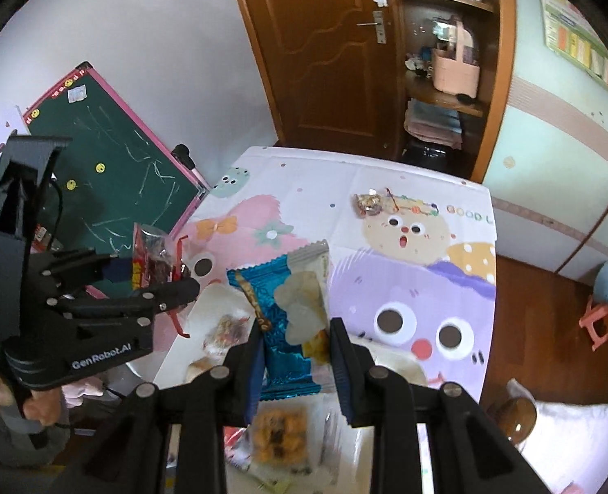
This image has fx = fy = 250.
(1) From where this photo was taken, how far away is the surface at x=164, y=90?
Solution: approximately 0.810 meters
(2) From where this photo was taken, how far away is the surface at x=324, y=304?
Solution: approximately 0.112 meters
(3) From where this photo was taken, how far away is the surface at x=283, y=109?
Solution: approximately 1.564 meters
